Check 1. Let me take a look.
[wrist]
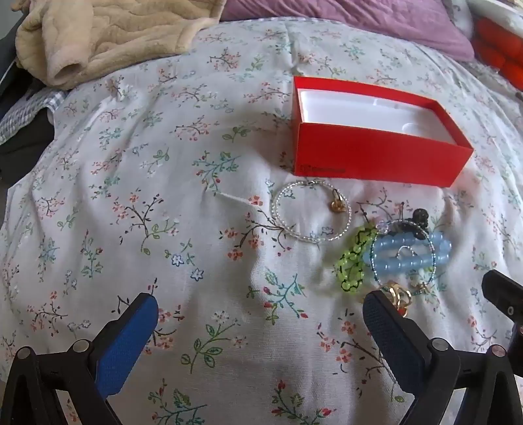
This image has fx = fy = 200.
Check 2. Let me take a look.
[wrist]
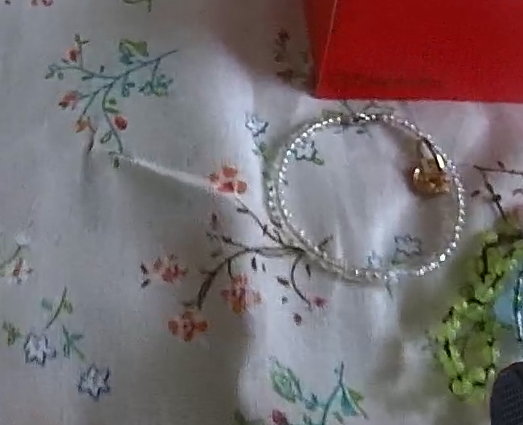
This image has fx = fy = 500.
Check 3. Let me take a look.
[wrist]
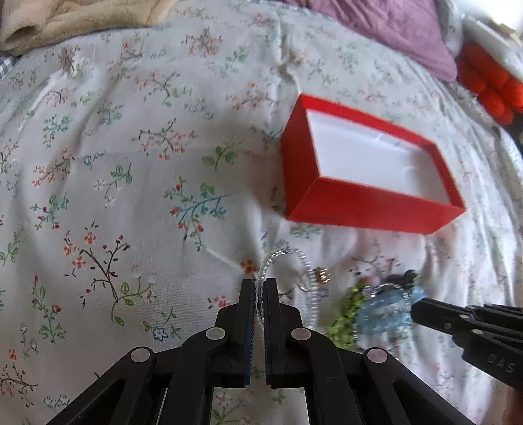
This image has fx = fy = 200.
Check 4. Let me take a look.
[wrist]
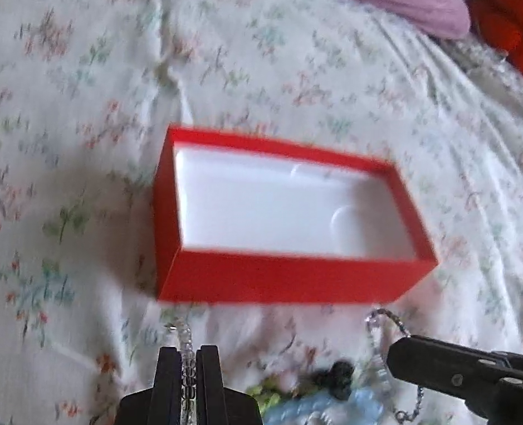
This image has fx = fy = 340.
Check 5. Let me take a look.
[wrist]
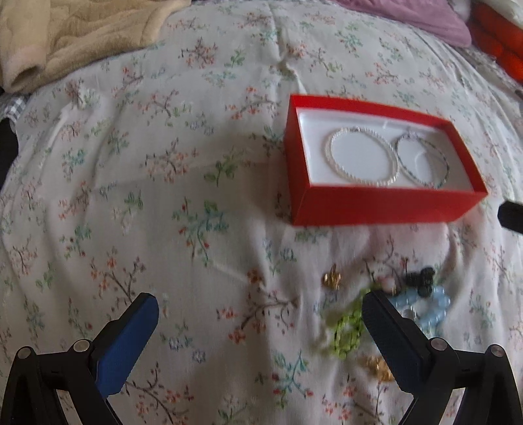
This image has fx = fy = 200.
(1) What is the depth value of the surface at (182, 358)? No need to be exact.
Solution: Looks like 14 centimeters.
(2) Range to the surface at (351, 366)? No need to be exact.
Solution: Around 15 centimeters.
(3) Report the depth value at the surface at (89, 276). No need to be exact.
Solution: The surface at (89, 276) sits about 16 centimeters away.
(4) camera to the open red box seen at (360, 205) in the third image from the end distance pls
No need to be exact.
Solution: Approximately 17 centimeters.
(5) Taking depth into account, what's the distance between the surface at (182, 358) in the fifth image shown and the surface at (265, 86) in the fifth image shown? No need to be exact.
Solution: ~28 centimeters
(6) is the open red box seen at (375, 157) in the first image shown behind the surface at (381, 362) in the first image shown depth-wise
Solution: yes
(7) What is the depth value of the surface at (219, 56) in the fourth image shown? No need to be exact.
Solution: Looks like 39 centimeters.
